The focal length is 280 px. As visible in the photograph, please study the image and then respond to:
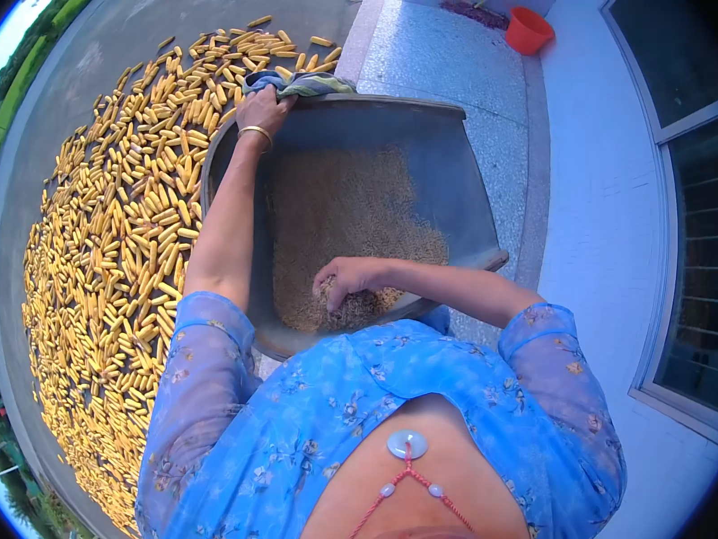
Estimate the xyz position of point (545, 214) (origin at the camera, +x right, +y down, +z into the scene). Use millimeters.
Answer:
(1153, -337, 1408)

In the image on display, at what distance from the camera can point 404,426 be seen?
182mm

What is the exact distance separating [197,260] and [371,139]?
0.431 meters

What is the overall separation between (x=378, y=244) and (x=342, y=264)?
14.0cm

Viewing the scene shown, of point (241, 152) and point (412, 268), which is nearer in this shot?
point (241, 152)

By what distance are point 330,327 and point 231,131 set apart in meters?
0.389

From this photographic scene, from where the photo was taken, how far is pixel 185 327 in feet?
0.693

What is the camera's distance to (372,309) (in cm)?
45.8

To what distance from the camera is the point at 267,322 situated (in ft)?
1.602

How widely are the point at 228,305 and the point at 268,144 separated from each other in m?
0.250

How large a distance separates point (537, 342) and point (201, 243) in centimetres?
38.1

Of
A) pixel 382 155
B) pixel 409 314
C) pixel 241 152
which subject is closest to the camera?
pixel 241 152

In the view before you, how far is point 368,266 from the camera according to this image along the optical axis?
1.331ft

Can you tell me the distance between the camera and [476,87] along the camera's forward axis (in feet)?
4.645

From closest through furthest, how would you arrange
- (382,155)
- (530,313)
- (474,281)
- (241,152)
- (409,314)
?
(530,313) → (241,152) → (474,281) → (409,314) → (382,155)

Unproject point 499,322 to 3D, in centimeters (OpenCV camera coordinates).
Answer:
(19.7, 7.4, 34.7)

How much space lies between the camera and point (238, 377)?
215 millimetres

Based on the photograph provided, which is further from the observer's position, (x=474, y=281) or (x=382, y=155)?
(x=382, y=155)

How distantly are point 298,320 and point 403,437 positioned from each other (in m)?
0.387

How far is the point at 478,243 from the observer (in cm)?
49.1

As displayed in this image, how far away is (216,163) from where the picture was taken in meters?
0.392

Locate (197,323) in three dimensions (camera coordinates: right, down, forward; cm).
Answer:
(-14.5, 4.9, 21.5)

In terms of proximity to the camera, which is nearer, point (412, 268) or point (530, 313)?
point (530, 313)
